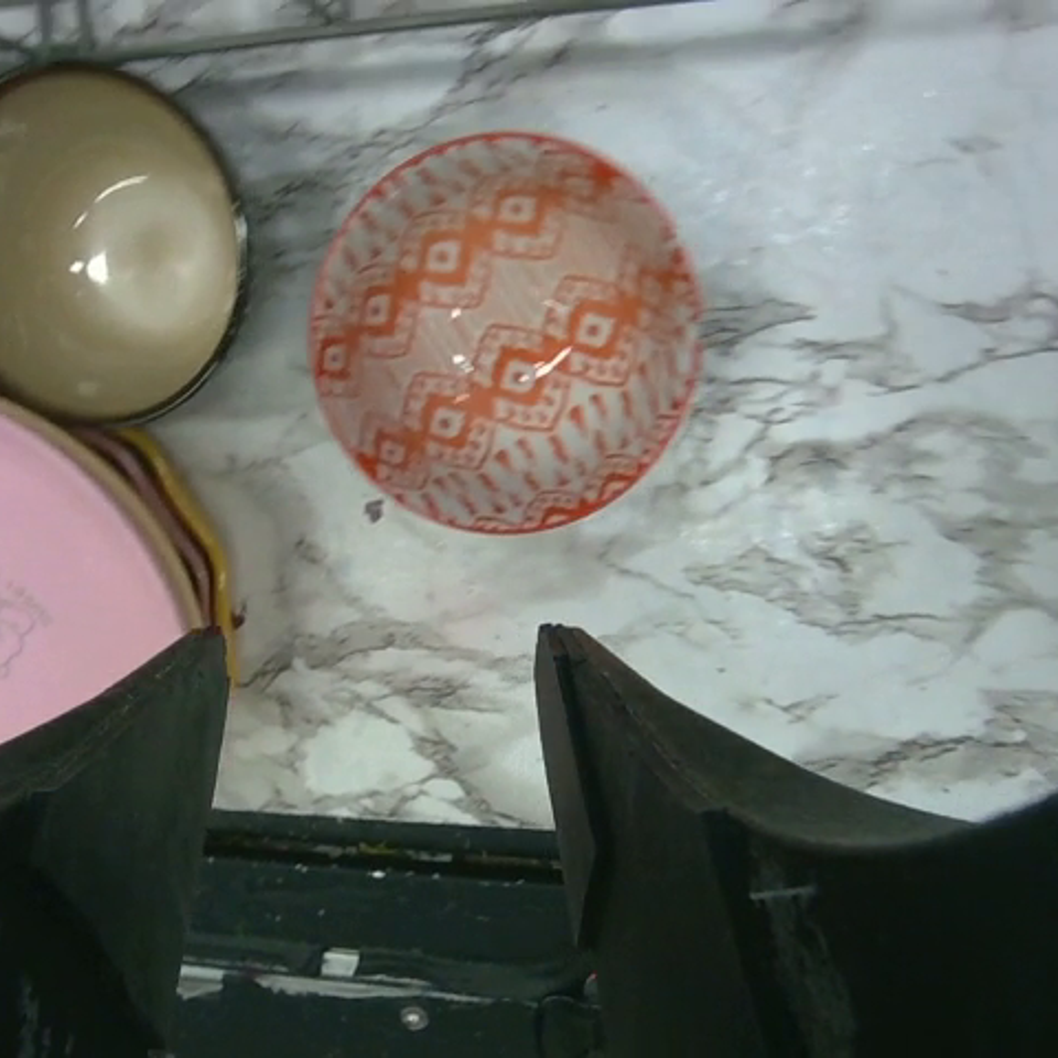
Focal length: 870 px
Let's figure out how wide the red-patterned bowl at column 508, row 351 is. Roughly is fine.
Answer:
115 millimetres
